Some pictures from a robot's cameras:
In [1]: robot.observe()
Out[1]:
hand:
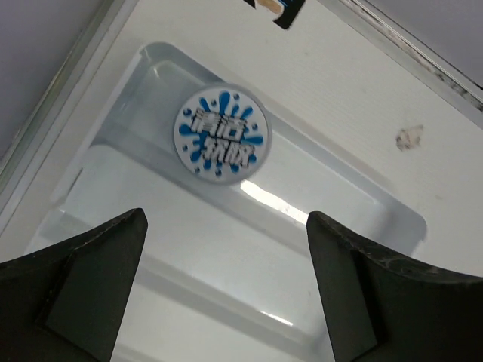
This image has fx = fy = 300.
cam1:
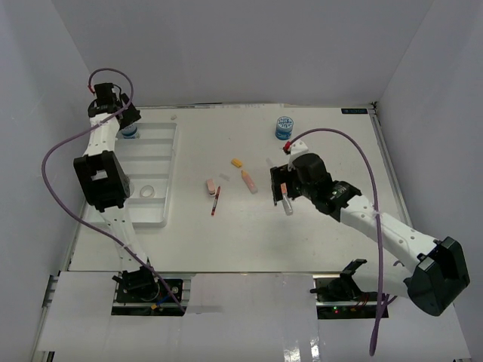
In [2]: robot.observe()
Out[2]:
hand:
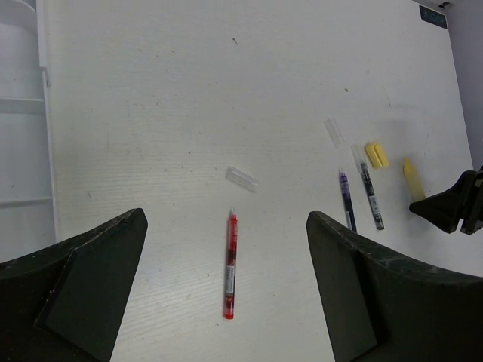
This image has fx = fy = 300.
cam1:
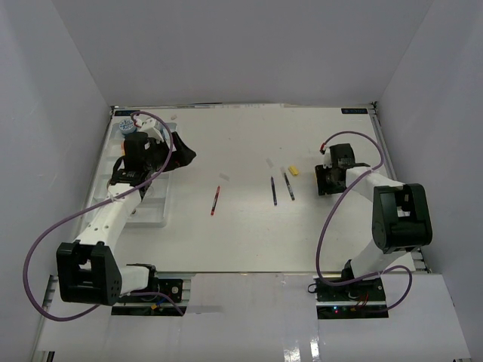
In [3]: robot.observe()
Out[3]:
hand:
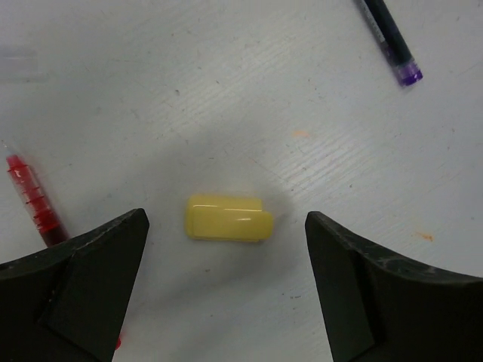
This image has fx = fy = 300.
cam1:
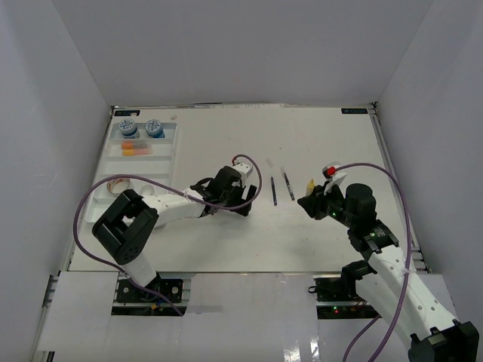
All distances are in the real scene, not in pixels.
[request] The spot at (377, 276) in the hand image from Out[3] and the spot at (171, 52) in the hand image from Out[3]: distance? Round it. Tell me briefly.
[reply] Approximately 14 cm.
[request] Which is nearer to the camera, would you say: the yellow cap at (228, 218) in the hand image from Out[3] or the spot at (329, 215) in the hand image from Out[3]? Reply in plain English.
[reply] the yellow cap at (228, 218) in the hand image from Out[3]
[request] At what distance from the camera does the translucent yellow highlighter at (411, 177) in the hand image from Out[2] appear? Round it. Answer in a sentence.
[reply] It's roughly 52 cm from the lens.
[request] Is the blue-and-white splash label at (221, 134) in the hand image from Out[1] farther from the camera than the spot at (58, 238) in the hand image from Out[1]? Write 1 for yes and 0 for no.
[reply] 0
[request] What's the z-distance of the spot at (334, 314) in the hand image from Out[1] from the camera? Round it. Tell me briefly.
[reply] Somewhere near 11 cm.
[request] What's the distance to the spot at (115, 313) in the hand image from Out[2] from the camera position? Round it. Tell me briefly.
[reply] Somewhere near 12 cm.
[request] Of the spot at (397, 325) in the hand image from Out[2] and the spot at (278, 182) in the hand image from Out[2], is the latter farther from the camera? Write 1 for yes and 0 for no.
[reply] 1
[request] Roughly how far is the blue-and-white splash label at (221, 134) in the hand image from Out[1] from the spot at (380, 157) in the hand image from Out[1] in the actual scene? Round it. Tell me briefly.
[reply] About 18 cm, straight-line.
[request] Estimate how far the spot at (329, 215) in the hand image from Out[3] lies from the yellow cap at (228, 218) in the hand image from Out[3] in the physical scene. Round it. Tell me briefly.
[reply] ~6 cm
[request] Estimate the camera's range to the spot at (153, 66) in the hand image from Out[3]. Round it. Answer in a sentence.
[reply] It's about 15 cm away.
